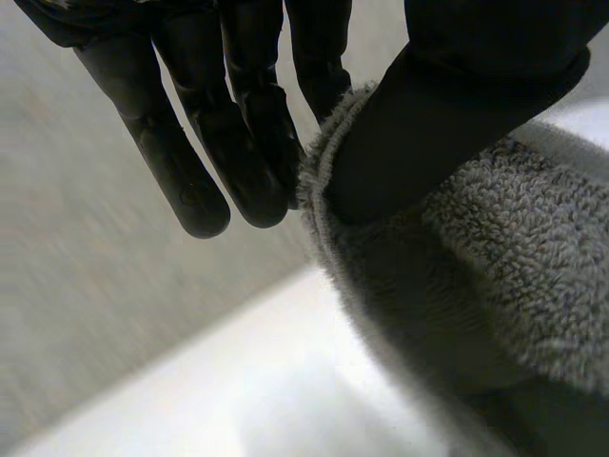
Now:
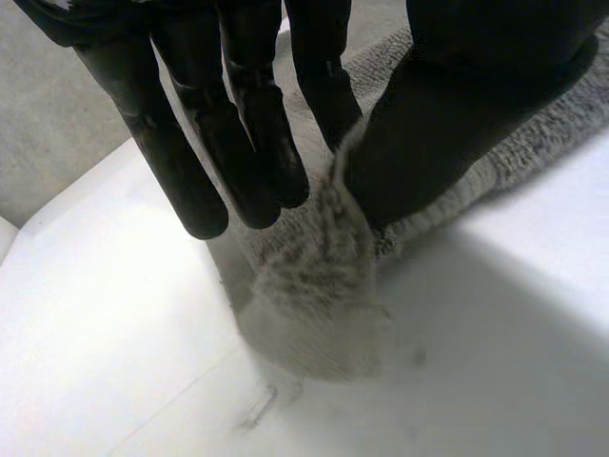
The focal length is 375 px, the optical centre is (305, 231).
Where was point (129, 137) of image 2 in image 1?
[127, 376]
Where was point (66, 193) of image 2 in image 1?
[38, 443]
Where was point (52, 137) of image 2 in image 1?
[48, 375]
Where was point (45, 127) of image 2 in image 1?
[43, 365]
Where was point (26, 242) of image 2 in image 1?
out of view
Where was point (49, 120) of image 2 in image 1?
[49, 358]
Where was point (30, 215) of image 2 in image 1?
out of view
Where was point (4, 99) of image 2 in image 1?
[13, 339]
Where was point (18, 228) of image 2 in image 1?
out of view
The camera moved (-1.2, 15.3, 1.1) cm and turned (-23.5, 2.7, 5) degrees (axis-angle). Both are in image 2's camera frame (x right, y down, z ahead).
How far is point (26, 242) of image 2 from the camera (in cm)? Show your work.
Same point in image 1: out of view, so can't triangulate
Estimated depth ~ 47.5 cm
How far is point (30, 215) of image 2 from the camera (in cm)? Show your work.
Same point in image 1: out of view, so can't triangulate
Estimated depth ~ 58.2 cm
